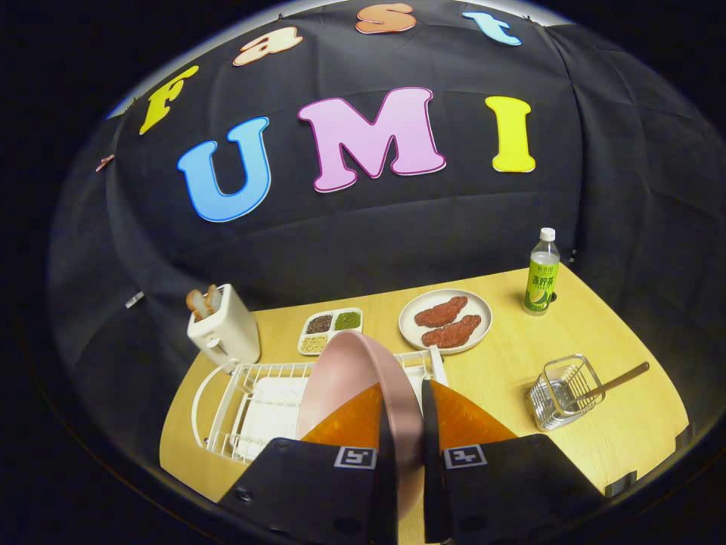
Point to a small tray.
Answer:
(330, 331)

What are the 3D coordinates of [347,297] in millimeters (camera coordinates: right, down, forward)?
(-48, 86, 742)

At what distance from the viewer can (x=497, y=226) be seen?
0.64 m

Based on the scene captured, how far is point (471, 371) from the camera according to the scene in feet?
1.22

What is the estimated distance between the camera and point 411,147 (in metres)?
0.54

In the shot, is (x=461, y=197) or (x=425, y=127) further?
(x=461, y=197)

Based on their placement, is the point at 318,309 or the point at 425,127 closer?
the point at 425,127

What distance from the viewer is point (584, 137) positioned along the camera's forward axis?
0.46 meters

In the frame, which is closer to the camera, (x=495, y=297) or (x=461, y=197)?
(x=495, y=297)

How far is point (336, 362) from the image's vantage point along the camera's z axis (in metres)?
0.22

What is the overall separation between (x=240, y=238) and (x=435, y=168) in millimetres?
567

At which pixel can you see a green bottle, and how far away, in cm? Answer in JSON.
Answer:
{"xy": [542, 274], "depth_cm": 37.8}

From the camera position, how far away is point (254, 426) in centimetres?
34.3

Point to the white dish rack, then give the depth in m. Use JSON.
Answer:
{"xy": [238, 401], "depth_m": 0.402}

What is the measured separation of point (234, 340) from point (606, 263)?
1.17 meters

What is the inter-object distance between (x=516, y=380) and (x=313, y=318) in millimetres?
485

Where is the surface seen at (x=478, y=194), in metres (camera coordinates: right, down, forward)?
(0.305, -0.252, 0.594)

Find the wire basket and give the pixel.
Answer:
(563, 393)

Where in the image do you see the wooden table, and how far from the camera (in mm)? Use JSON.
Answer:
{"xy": [495, 378], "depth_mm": 337}

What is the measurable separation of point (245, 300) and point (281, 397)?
17.27 inches

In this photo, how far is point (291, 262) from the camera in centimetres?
68.3

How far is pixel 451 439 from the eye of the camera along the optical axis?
0.232 ft

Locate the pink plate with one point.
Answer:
(352, 378)
